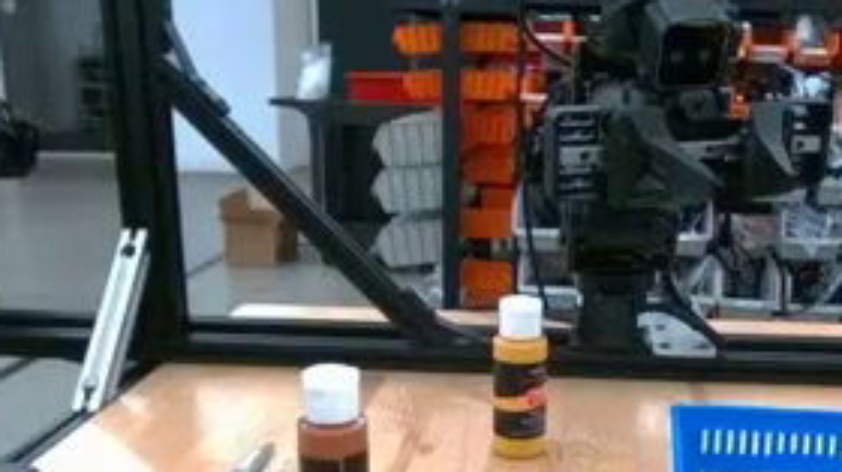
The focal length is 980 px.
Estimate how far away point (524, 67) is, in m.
2.474
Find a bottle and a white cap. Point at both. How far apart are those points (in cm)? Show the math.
Bottle: at (518, 332), depth ~ 59.2 cm
White cap: at (332, 380), depth ~ 45.7 cm
Gap in the image plane ~ 8.8 cm
Depth gap = 59.2 - 45.7 = 13.5 cm
Straight-line distance = sqrt(gap in the image plane**2 + depth gap**2) = sqrt(8.8**2 + 13.5**2) = 16.1 cm
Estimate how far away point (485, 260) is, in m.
2.886
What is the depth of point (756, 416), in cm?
54.9
